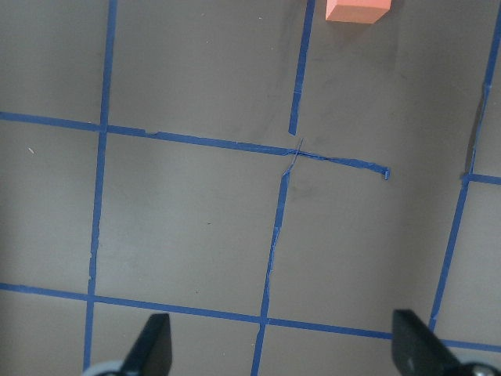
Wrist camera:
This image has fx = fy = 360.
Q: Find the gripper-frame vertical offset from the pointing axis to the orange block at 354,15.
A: up by 23.0 centimeters
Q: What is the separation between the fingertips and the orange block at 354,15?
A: 37.9 centimeters
